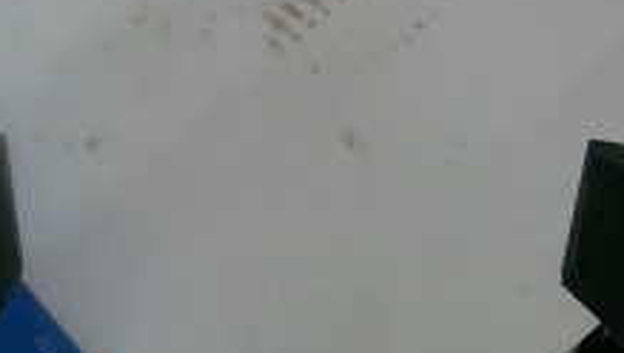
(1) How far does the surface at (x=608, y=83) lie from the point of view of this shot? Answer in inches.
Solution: About 14.2in
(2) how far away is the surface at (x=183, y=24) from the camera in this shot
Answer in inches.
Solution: About 13.4in
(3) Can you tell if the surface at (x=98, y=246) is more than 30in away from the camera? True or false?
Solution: False
